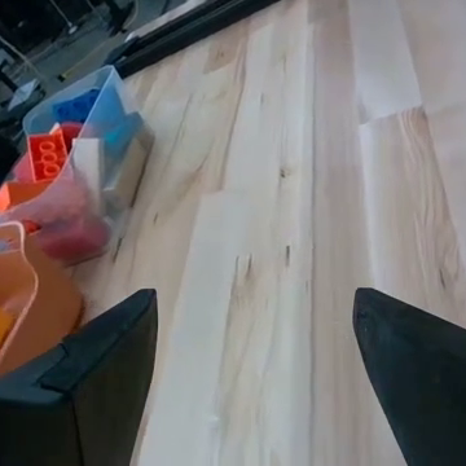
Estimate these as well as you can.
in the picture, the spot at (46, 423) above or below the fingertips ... below
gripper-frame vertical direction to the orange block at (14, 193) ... down
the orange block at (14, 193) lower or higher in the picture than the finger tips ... higher
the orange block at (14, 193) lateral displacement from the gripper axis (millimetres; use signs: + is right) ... -178
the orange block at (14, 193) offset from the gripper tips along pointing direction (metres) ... 0.241
